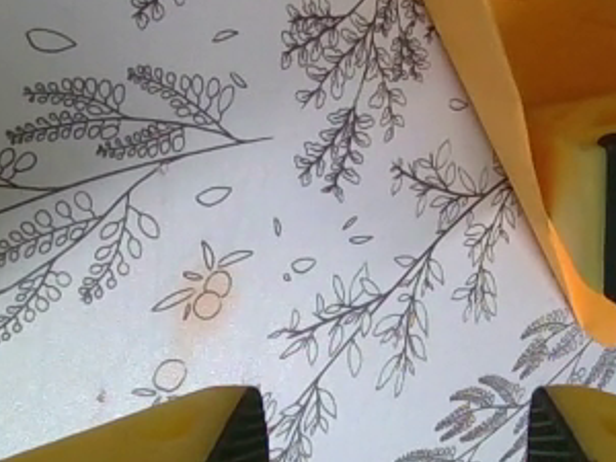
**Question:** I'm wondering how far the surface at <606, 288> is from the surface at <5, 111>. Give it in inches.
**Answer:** 4.6 in.

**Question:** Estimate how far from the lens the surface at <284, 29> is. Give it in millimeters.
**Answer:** 142 mm.

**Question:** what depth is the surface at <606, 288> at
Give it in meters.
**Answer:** 0.160 m.

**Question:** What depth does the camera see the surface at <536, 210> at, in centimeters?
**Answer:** 17.5 cm.

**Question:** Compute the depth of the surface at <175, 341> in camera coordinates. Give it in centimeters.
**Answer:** 14.0 cm.

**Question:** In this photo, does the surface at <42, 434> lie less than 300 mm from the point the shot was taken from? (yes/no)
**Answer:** Yes.

